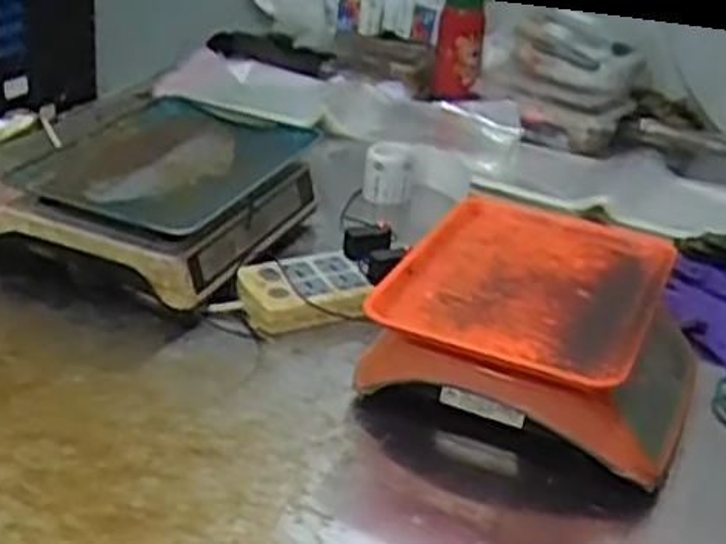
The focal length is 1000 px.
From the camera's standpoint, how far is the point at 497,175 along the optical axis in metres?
1.452

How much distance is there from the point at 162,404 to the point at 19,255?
299 mm

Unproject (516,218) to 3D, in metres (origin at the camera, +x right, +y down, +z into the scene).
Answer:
(0.162, -0.056, 1.058)

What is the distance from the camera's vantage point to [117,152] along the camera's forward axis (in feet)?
3.891

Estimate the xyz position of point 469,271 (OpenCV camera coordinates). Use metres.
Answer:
(0.101, -0.001, 0.946)

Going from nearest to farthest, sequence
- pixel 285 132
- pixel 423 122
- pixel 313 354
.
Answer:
pixel 313 354, pixel 285 132, pixel 423 122

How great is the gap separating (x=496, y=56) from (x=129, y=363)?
933 mm

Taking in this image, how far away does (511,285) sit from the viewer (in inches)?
37.13

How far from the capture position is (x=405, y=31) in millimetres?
1784

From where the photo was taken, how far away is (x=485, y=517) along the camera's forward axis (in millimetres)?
882

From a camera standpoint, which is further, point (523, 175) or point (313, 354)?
point (523, 175)

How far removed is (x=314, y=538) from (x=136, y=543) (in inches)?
5.46

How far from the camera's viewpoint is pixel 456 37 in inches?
67.17

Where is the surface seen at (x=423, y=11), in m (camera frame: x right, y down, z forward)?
(0.107, -0.457, 1.751)

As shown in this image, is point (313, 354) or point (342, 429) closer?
point (342, 429)

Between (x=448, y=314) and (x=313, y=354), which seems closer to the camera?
(x=448, y=314)

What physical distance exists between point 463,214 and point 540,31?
2.077ft

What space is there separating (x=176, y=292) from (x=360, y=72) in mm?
896

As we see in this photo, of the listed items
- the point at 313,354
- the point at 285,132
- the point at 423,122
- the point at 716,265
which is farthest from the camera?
the point at 423,122

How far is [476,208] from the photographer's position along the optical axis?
106.0 centimetres

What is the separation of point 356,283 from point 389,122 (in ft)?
2.470

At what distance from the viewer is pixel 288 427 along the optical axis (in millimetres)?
923

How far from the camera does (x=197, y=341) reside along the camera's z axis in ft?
3.348
